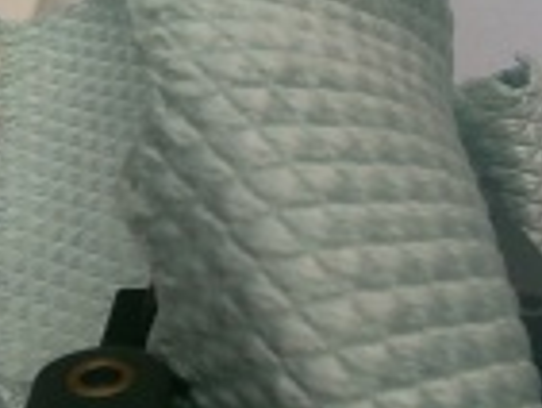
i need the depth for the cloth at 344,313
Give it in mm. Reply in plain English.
Along the camera's viewing axis, the cloth at 344,313 is 65 mm out.

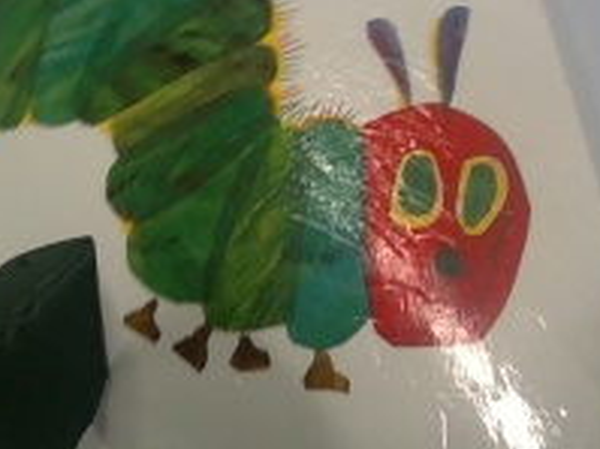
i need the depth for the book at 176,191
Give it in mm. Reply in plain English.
Along the camera's viewing axis, the book at 176,191 is 107 mm out.

